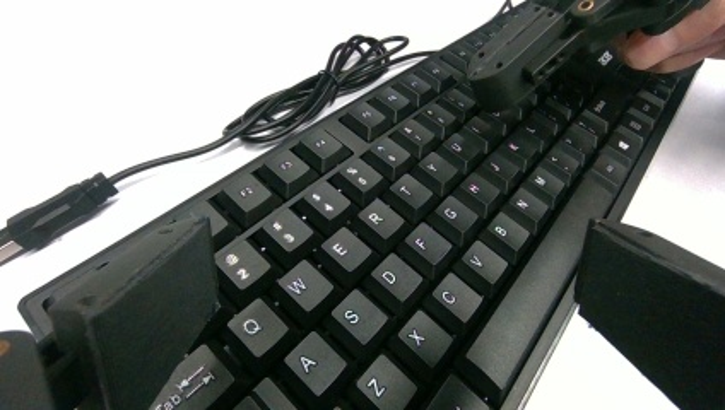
The depth of point 551,269 is 137 mm.
The camera depth at point 38,193 is 145 mm.
The 3D distance between point 38,193 and point 496,164 comes to 189 mm.
Out of point 35,41 and point 496,164, closest to the camera is point 496,164.
Point 532,342 appears at a camera distance of 120 mm.
The camera depth at point 472,81 is 154 mm.
The estimated depth of point 520,272 from the camera is 135 mm.
